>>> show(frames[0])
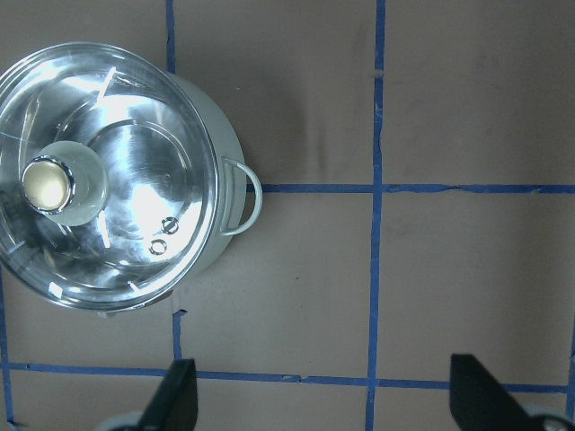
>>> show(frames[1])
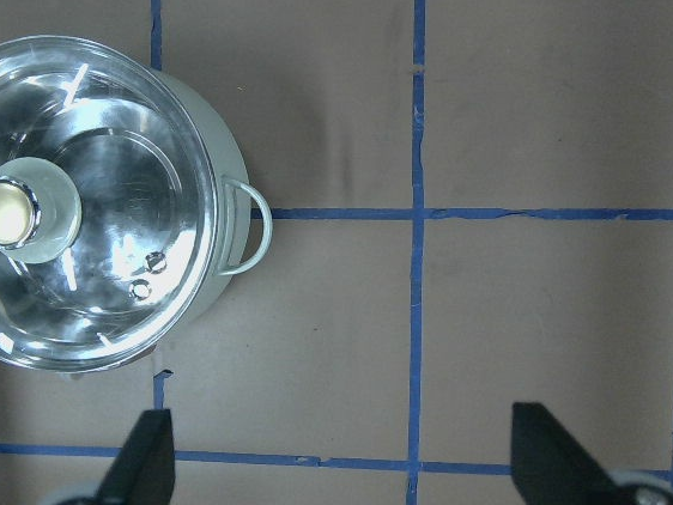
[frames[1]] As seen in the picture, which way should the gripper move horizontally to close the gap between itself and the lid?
Left.
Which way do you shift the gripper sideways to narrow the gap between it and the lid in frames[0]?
Left.
